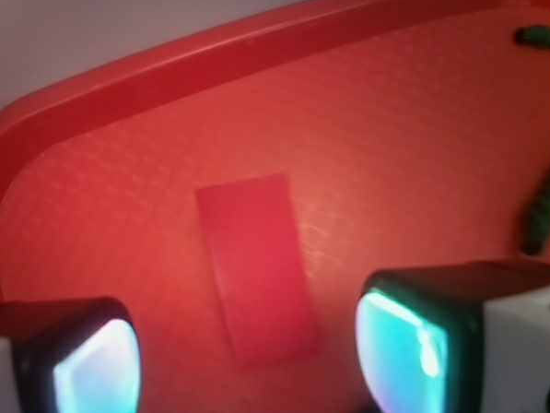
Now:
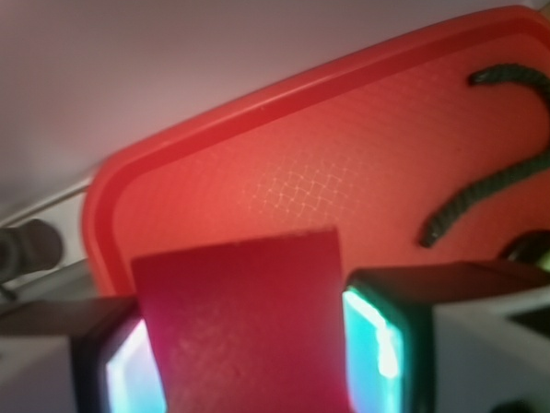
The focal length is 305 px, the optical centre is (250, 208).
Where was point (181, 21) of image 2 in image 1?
out of view
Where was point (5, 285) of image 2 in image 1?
out of view
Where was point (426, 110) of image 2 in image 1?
[478, 66]
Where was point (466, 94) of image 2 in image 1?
[519, 51]
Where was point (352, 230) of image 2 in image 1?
[409, 237]
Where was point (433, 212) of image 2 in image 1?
[523, 202]
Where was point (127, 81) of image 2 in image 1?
out of view
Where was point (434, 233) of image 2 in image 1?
[540, 230]
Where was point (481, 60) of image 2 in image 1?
[522, 18]
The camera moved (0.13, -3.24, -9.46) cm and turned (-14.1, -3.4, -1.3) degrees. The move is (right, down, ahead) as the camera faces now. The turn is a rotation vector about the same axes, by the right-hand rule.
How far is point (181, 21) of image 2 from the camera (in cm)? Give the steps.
Match in image 1: out of view, so can't triangulate
Depth by eye ≈ 13.3 cm
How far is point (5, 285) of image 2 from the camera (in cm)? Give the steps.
Match in image 1: out of view, so can't triangulate
Depth by eye ≈ 24.3 cm
